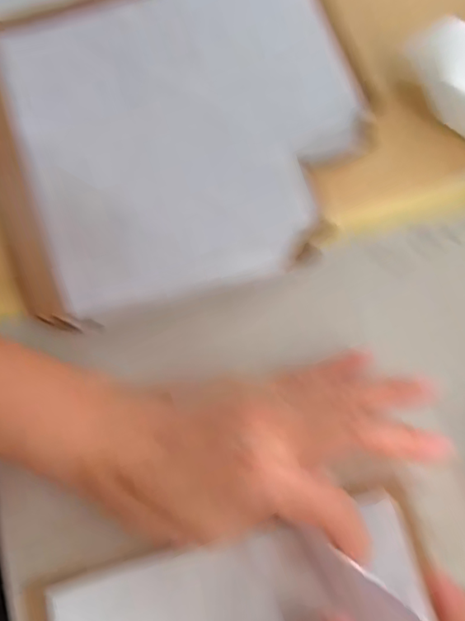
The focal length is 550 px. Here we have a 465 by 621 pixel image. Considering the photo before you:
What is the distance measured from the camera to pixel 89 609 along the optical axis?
278 millimetres

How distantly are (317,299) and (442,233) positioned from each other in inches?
3.21

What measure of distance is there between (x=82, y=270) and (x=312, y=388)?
0.131m

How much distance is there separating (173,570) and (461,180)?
0.867 ft

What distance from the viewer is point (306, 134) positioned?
299 millimetres

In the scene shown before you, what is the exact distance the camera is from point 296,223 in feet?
0.953

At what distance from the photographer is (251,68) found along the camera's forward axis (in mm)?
308

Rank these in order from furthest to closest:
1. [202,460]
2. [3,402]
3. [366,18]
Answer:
[366,18] > [3,402] > [202,460]

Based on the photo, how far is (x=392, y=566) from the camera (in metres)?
0.263

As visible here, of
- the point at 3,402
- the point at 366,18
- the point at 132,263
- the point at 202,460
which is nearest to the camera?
the point at 202,460

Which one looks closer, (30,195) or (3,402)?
(3,402)

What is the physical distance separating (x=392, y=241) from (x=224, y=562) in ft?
0.621

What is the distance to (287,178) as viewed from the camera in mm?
295

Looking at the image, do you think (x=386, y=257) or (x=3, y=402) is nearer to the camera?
(x=3, y=402)

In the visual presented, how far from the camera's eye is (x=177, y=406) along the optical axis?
9.97 inches

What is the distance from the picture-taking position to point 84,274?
287 mm

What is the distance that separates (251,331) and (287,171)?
9.0 centimetres

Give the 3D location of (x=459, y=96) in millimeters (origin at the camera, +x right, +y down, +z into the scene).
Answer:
(128, -120, 295)

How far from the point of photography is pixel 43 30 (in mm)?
313

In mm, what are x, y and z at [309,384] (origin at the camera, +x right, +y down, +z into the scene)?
(38, 36, 266)

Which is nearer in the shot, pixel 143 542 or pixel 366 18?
pixel 143 542

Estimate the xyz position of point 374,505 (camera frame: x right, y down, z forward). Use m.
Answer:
(0.073, 0.100, 0.277)

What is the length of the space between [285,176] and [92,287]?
117 millimetres
